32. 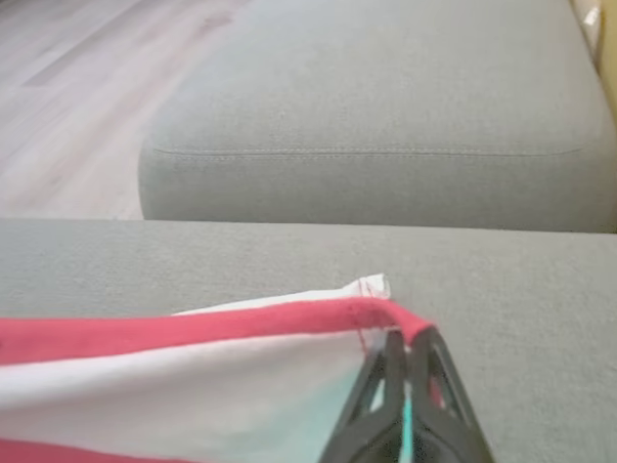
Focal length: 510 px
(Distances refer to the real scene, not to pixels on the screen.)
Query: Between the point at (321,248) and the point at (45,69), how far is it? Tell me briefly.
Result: Approximately 1870 mm.
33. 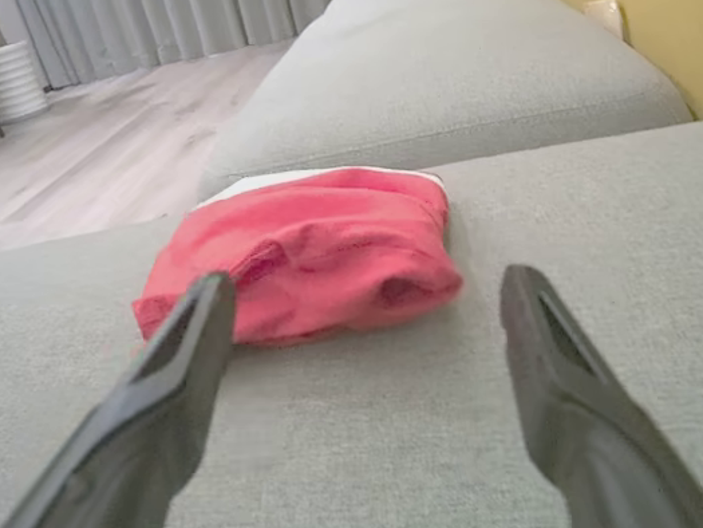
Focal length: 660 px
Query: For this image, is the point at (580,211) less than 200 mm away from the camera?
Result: No.
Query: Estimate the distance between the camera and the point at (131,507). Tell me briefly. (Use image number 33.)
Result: Maybe 71 mm.
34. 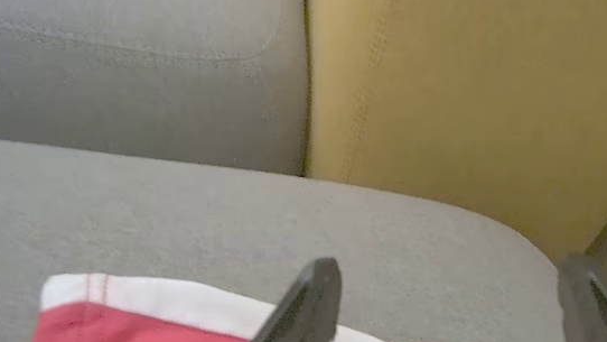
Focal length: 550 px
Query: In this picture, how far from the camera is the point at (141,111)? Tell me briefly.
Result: Close to 482 mm.
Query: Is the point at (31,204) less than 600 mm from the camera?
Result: Yes.
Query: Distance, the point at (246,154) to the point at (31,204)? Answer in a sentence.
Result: They're about 249 mm apart.
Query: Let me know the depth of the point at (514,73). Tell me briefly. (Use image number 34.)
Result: Around 393 mm.
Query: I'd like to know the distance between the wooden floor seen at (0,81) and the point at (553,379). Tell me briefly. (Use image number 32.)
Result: Somewhere around 2095 mm.
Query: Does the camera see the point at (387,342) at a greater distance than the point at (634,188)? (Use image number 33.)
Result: No.
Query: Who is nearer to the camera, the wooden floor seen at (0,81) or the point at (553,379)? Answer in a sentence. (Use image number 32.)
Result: The point at (553,379) is in front.
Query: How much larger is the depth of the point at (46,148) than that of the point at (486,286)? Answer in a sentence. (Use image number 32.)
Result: I'd say 1159 mm.
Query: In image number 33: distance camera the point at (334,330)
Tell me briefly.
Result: 313 mm, roughly.
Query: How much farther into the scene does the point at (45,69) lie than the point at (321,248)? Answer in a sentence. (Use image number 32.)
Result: The gap is 1560 mm.
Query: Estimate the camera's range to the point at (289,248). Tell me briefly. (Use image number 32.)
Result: Looks like 386 mm.
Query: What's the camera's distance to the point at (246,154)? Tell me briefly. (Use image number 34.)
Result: Roughly 516 mm.
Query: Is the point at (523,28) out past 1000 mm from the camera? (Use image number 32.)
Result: No.
